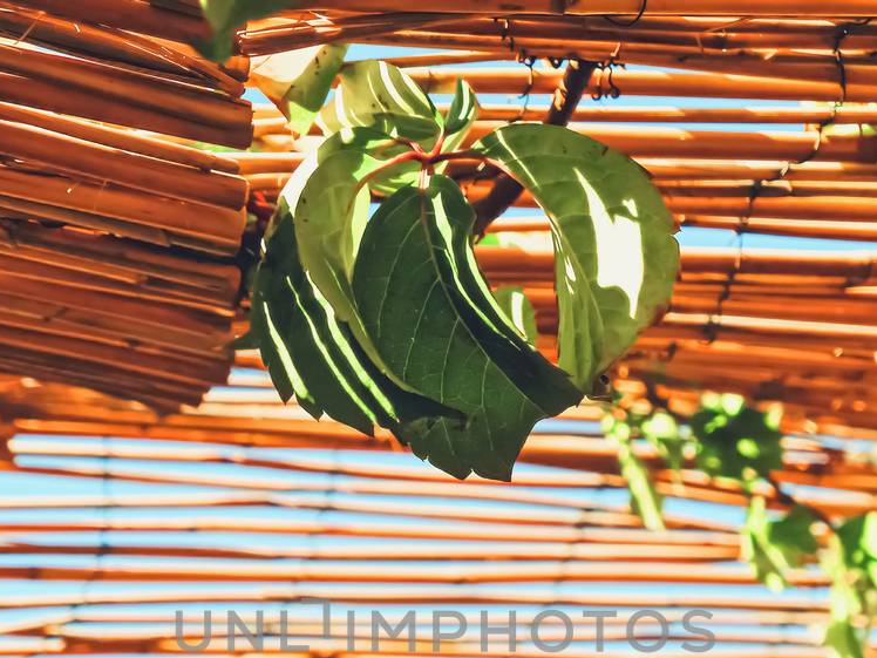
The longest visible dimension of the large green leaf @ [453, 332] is 90 millimetres.
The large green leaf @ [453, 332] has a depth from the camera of 654 millimetres.
